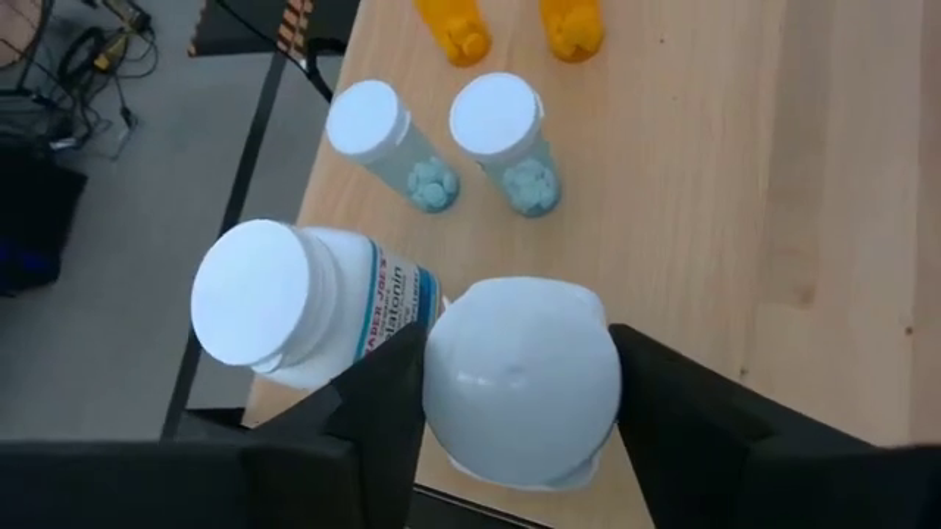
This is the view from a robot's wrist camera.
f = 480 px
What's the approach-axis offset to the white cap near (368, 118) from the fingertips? Approx. 61mm.
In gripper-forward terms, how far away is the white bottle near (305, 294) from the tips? Close to 11mm.
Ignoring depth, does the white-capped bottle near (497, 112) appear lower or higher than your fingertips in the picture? The white-capped bottle near (497, 112) is higher in the picture.
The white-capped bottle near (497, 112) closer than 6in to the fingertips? yes
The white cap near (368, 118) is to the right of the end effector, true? no
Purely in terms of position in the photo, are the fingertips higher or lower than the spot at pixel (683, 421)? In the photo, the fingertips appear higher than the spot at pixel (683, 421).
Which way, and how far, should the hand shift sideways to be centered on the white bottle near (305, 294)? Roughly 52mm to the left for the white bottle near (305, 294).
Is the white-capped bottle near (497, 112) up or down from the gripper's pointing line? For pointing at the white-capped bottle near (497, 112), the required vertical shift in gripper coordinates is up.
